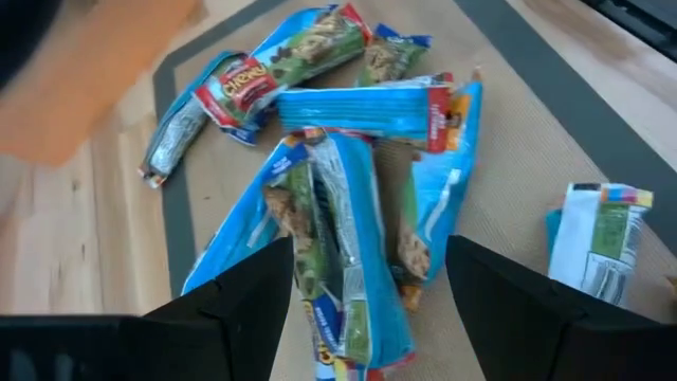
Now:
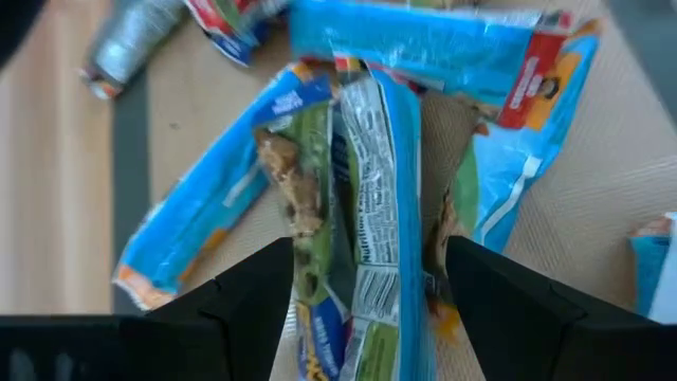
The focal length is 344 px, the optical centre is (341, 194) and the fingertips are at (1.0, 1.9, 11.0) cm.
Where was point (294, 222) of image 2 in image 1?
[293, 244]
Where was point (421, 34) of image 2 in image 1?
[360, 103]
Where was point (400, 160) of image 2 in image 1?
[353, 186]
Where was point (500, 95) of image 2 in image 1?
[422, 132]
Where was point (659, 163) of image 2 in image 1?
[557, 157]
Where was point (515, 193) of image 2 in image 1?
[444, 196]
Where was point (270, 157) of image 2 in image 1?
[274, 204]
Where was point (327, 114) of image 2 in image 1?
[307, 167]
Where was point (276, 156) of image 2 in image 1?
[277, 202]
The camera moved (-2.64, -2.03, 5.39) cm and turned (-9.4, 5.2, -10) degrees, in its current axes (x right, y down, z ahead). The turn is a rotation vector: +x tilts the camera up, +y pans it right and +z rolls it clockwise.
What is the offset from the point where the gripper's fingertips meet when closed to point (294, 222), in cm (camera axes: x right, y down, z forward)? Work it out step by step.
Match in image 1: (293, 244)
Lens distortion: small
Corrected for the turn = (293, 244) rotated by (9.4, -5.2, 10) degrees = (258, 176)
Parallax in y = 176 − 222 = -46 px
Pixels from centre = 176 − 194 = -18 px
Depth = (focal length × move down − pixels from centre × move ahead) / parallax = (344 × (-2.03) − (-18) × 5.39) / (-46) = (-698.32 − (-97.02)) / (-46) = -601.3 / (-46) = 13.1 cm
Right of the camera = (x − centre x) × depth / focal length = (294 − 341) × 13.1 / 344 = -1.8 cm
Down from the camera = (y − centre y) × depth / focal length = (222 − 194) × 13.1 / 344 = 1.1 cm
From the fingertips = (right, down, depth) − fingertips = (-1.8, 1.1, 13.1) − (1.0, 1.9, 11.0) = (-2.8, -0.8, 2.1) cm
Would the fingertips close on that exact spot? no
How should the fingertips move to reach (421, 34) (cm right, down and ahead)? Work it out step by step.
Match in image 1: (360, 103)
Lens distortion: small
Corrected for the turn = (360, 103) rotated by (9.4, -5.2, 10) degrees = (351, 42)
Parallax in x = 351 − 421 = -70 px
Pixels from centre = 351 − 341 = 10 px
Depth = (focal length × move right − pixels from centre × move ahead) / parallax = (344 × (-2.64) − 10 × 5.39) / (-70) = (-908.16 − 53.9) / (-70) = -962.06 / (-70) = 13.7 cm
Right of the camera = (x − centre x) × depth / focal length = (421 − 341) × 13.7 / 344 = 3.2 cm
Down from the camera = (y − centre y) × depth / focal length = (34 − 194) × 13.7 / 344 = -6.4 cm
From the fingertips = (right, down, depth) − fingertips = (3.2, -6.4, 13.7) − (1.0, 1.9, 11.0) = (2.2, -8.3, 2.7) cm
Would the fingertips close on that exact spot? no
